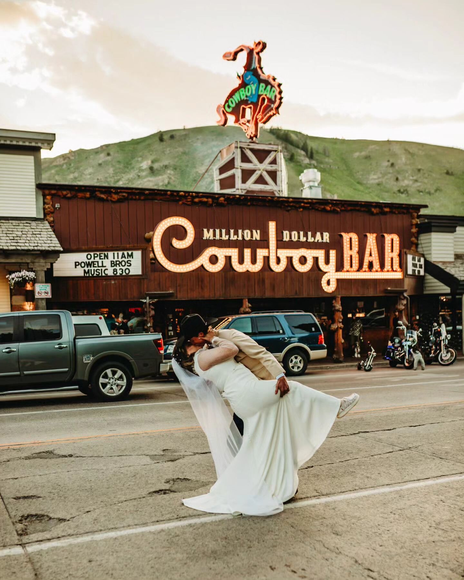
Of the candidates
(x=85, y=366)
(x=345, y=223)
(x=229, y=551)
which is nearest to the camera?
(x=229, y=551)

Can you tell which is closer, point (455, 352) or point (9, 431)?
point (9, 431)

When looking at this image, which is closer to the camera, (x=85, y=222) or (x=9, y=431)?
(x=9, y=431)

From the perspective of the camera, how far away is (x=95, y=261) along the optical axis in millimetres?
20438

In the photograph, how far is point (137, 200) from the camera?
837 inches

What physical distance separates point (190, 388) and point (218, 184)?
90.8ft

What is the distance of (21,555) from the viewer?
4.23 m

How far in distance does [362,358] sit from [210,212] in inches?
360

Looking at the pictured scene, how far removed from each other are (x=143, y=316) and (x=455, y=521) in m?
17.9

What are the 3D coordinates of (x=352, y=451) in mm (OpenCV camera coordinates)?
(1534, 2056, 7297)

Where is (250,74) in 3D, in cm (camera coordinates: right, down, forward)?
(93, -1104, 2939)

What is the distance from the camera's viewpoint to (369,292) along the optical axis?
81.3 ft

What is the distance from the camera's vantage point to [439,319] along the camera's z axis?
2653 cm

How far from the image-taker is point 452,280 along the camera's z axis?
25.0m

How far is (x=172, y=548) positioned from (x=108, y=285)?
17.0 metres

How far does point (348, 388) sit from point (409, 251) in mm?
13386

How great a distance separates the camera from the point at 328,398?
17.3 ft

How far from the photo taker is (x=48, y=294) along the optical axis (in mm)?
17953

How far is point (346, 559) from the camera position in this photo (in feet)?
13.4

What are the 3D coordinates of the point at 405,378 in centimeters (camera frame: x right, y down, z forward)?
(505, 257, 1667)

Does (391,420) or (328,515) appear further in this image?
(391,420)

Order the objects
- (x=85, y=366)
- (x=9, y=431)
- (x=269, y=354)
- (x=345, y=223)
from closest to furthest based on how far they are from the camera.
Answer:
(x=269, y=354) < (x=9, y=431) < (x=85, y=366) < (x=345, y=223)

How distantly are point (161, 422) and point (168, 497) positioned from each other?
4.24 m
